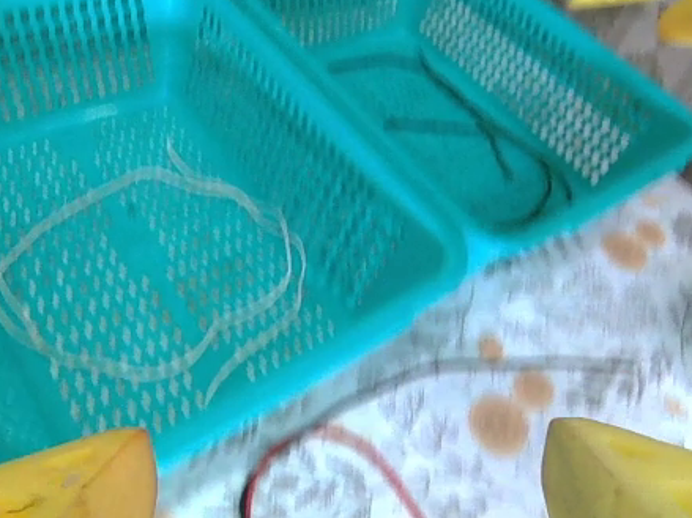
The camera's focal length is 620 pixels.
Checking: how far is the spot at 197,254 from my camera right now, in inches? 17.0
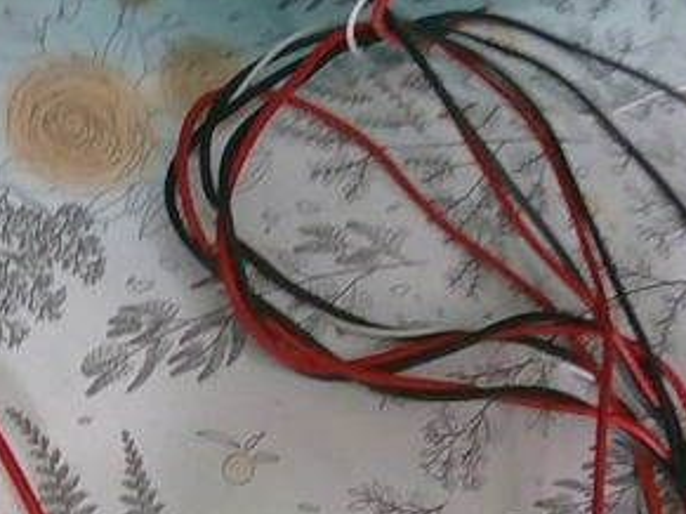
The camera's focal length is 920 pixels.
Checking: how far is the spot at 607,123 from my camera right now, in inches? 13.5
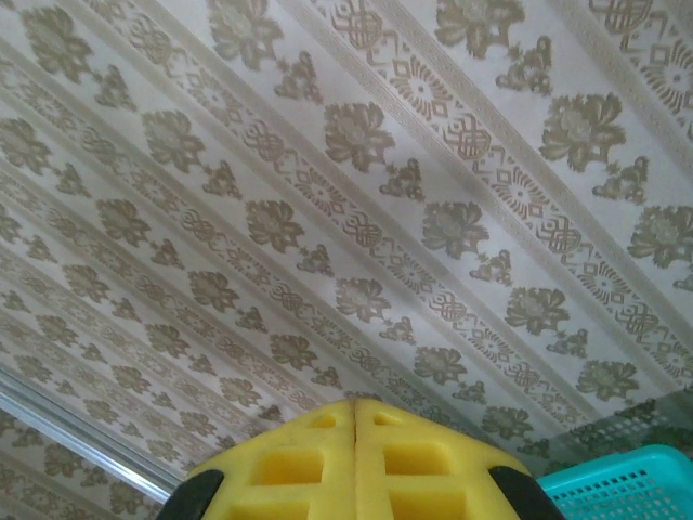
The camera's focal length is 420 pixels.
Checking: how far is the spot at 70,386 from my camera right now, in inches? 29.3
